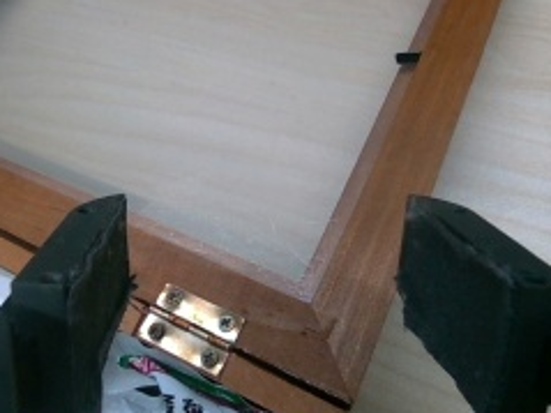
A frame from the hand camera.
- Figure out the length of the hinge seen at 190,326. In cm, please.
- 2.3 centimeters
